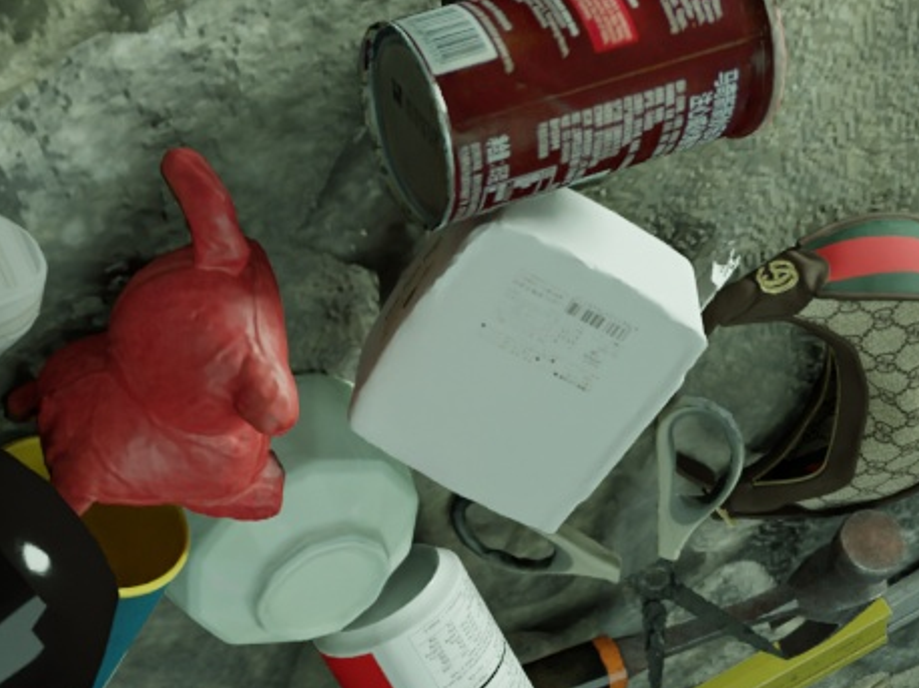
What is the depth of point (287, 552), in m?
0.68
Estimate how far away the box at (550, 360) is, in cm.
69.8
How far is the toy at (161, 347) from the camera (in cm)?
60.9
